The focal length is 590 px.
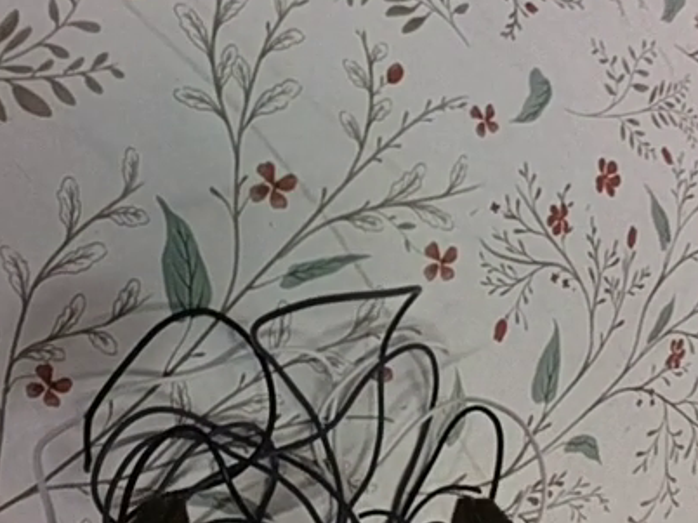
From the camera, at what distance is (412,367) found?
193mm

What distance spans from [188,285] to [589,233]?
0.158 metres

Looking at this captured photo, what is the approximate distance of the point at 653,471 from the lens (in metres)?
0.251

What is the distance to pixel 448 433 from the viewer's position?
7.66 inches

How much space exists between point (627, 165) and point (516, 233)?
0.243ft

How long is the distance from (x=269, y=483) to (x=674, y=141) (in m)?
0.236

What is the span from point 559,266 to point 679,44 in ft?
0.493

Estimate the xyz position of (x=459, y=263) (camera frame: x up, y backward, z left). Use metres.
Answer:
(-0.001, -0.201, -0.038)

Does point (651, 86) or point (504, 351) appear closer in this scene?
point (504, 351)

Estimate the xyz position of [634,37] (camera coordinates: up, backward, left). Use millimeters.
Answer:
(104, -244, -137)

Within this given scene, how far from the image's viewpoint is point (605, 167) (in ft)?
0.762

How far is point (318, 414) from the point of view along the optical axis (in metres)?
0.180

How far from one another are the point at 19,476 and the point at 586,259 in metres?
0.215

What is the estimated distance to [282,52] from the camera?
0.174 metres

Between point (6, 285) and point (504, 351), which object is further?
point (504, 351)

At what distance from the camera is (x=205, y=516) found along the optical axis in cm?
16.5

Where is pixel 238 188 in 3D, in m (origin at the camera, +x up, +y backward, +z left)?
(0.021, -0.169, 0.032)

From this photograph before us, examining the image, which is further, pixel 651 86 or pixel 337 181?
pixel 651 86

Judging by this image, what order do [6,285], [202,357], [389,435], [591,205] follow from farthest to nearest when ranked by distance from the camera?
[591,205]
[389,435]
[202,357]
[6,285]

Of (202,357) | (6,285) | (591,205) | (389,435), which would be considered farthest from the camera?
(591,205)

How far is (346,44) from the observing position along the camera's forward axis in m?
0.183

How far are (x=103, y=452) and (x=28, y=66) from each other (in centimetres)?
11.1

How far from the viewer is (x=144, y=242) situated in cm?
15.8
